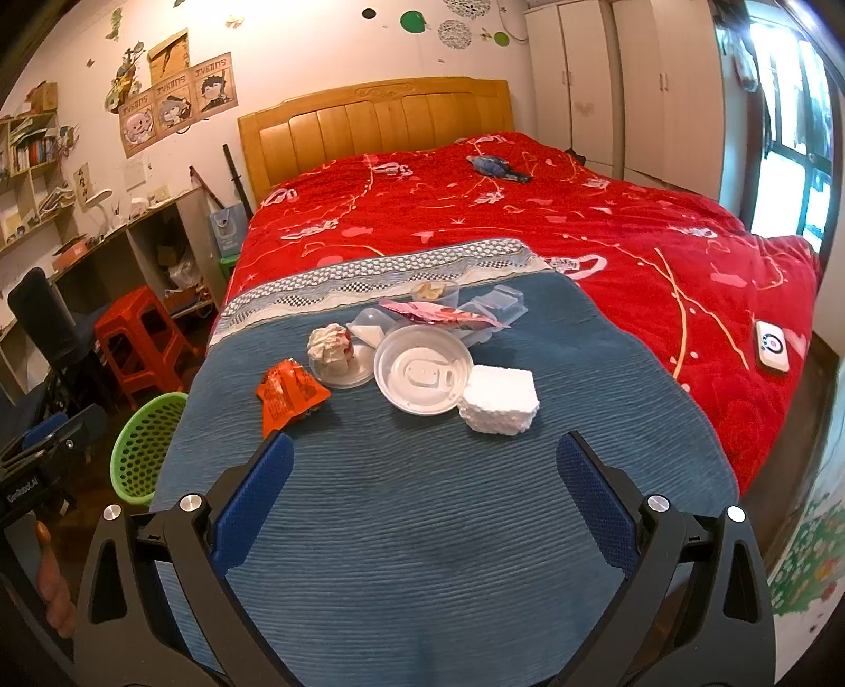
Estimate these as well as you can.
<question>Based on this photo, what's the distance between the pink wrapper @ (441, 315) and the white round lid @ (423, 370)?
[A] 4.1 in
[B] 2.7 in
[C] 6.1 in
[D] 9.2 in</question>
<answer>[B]</answer>
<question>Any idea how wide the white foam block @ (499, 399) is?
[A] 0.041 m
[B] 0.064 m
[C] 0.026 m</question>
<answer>[B]</answer>
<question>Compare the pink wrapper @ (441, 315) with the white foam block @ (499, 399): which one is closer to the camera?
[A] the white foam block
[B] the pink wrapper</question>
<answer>[A]</answer>
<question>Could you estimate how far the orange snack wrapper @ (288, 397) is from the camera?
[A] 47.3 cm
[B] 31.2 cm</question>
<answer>[B]</answer>
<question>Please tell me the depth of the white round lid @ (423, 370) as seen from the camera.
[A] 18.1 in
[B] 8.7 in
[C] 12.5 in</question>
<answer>[C]</answer>
